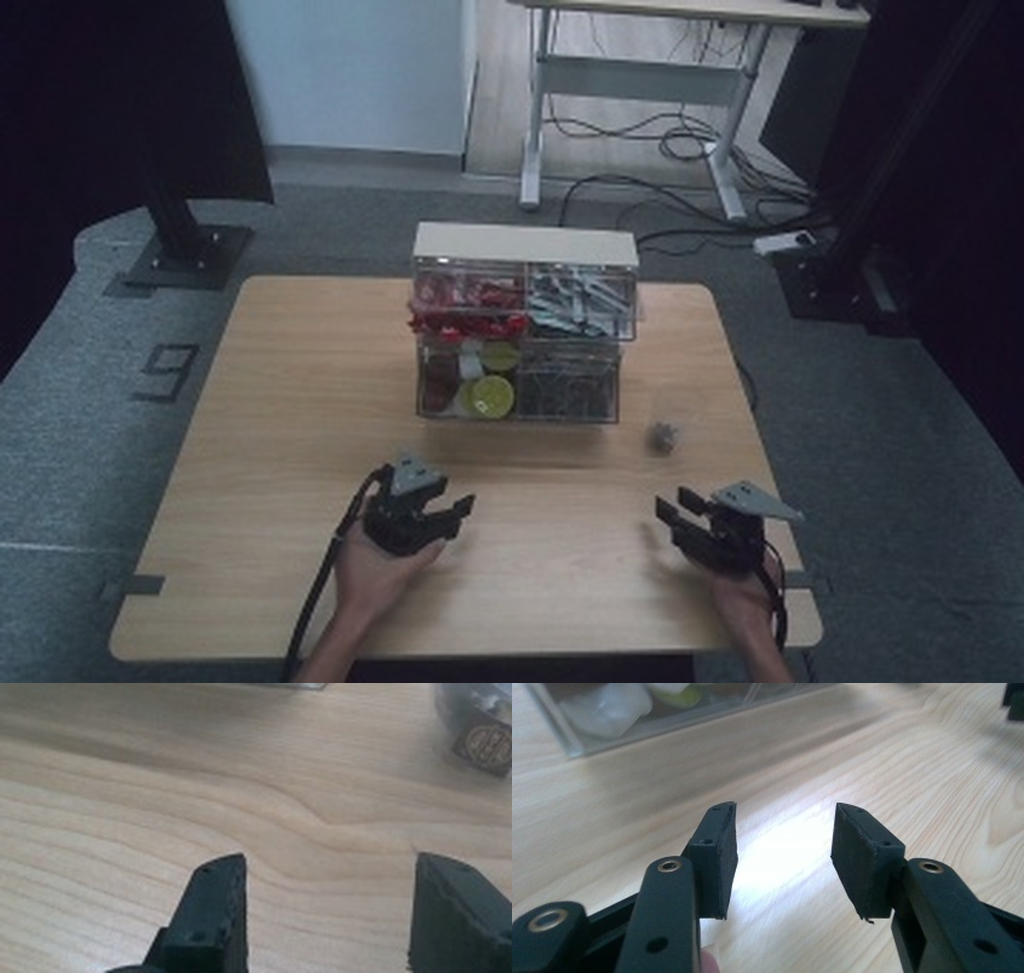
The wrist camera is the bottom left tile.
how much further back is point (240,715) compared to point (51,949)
7.0 cm.
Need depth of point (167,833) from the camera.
17.9 cm.
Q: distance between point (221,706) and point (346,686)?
5.4 cm.
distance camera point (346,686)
22.5 cm.
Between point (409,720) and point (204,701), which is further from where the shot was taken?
Point (204,701).
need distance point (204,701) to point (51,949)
12.8 cm.
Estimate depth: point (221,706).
23.1 cm.
